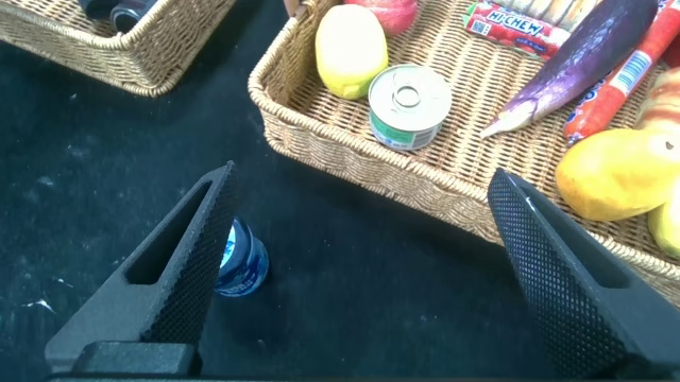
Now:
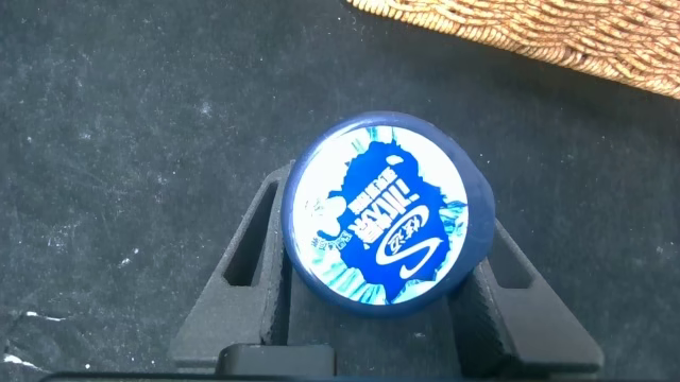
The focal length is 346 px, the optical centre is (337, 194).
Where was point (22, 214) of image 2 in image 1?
[77, 229]
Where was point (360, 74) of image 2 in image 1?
[266, 187]
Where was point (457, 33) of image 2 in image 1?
[324, 172]
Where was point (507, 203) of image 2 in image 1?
[331, 271]
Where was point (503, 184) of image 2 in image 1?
[331, 259]
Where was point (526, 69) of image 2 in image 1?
[361, 197]
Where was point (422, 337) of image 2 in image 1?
[262, 344]
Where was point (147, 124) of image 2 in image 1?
[150, 195]
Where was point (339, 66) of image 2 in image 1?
[256, 181]
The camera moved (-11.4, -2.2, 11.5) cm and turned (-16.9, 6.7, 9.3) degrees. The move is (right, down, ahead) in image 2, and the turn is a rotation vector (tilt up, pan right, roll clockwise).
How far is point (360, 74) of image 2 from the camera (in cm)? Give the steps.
In image 1: (266, 187)
Lens distortion: small
With the camera's turn undone = (266, 187) rotated by (16.9, -6.7, -9.3) degrees = (209, 96)
Shift in x = 209 - 360 = -151 px
Pixels from centre = 209 - 337 = -128 px
Depth = (focal length · move right - pixels from centre · move ahead) / shift = (346 · (-11.4) - (-128) · 11.5) / (-151) = (-3944.4 - (-1472)) / (-151) = -2472.4 / (-151) = 16.4 cm
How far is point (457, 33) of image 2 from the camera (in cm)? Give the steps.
In image 1: (324, 172)
Lens distortion: small
With the camera's turn undone = (324, 172) rotated by (16.9, -6.7, -9.3) degrees = (268, 70)
Shift in x = 268 - 457 = -189 px
Pixels from centre = 268 - 337 = -69 px
Depth = (focal length · move right - pixels from centre · move ahead) / shift = (346 · (-11.4) - (-69) · 11.5) / (-189) = (-3944.4 - (-793.5)) / (-189) = -3150.9 / (-189) = 16.7 cm
